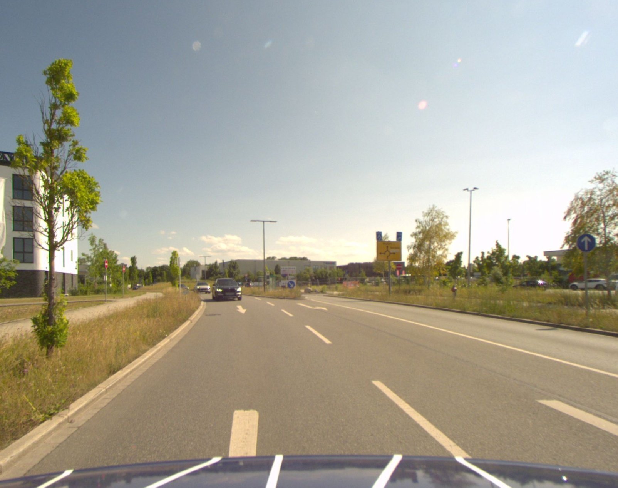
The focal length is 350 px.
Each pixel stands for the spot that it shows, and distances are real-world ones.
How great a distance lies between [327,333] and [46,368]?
22.3 ft

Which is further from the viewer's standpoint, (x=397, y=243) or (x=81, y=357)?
(x=397, y=243)

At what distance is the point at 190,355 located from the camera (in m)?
7.23

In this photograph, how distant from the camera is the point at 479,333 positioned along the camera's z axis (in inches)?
395

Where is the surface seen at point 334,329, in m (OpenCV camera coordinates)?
(0.74, 2.62, 10.55)

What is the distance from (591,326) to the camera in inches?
437

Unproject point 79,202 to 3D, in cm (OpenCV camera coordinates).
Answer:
(-398, -71, 582)

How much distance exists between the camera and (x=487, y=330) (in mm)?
10680

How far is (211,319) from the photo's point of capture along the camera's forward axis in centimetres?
1368

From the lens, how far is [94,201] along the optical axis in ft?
20.6

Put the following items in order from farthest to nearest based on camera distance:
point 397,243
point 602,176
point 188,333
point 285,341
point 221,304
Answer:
point 397,243 > point 221,304 > point 602,176 > point 188,333 > point 285,341

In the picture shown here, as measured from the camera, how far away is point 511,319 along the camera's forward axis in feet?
41.5

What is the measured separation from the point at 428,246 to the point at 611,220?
1419 cm

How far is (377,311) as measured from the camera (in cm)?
1668

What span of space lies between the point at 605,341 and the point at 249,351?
29.1 feet

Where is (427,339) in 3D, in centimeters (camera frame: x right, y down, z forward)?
(292, 242, 887)

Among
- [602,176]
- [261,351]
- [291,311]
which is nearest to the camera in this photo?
[261,351]

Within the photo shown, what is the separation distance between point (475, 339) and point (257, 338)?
563cm

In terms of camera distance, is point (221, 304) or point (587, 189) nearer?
point (587, 189)

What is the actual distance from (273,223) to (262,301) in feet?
38.3

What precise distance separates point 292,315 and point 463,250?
4158 cm

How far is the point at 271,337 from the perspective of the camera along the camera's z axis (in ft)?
30.8

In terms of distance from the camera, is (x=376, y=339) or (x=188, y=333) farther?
(x=188, y=333)
